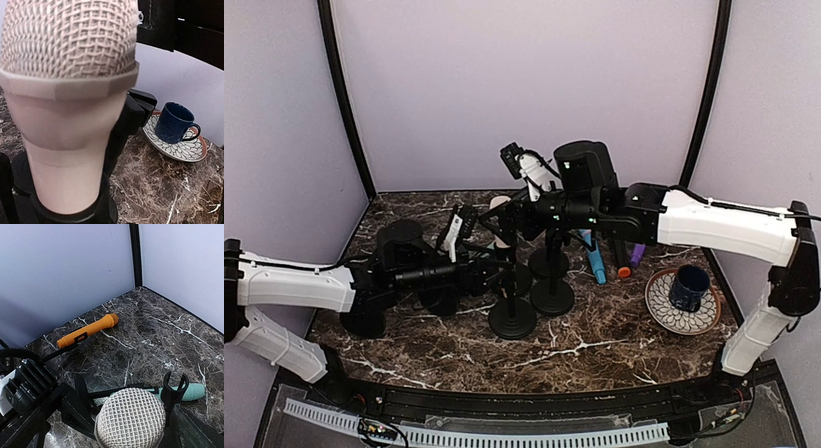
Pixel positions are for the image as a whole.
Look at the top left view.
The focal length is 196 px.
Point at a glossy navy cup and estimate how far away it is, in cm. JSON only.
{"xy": [175, 122], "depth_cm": 47.7}
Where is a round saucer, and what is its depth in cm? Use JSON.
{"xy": [195, 154], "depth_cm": 51.2}
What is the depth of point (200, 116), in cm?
68.8
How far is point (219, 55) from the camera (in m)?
0.085
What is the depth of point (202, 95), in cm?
65.0
